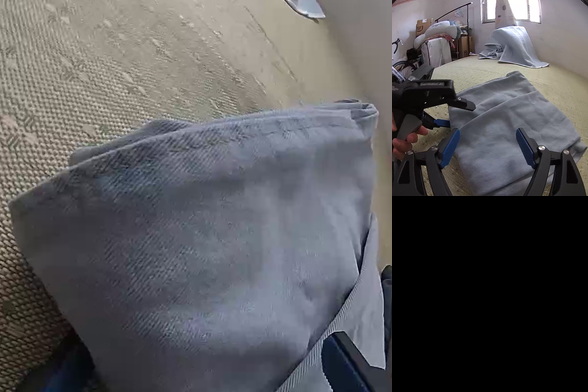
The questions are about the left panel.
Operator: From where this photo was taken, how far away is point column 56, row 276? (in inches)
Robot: 3.3 in
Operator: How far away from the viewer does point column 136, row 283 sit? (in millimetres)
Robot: 84 mm
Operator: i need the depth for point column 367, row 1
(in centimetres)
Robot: 97.3 cm
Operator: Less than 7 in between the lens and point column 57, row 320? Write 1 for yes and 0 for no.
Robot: 1
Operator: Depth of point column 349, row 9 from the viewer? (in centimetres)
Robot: 102.4 cm
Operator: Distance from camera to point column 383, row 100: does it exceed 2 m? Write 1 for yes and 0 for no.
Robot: 0
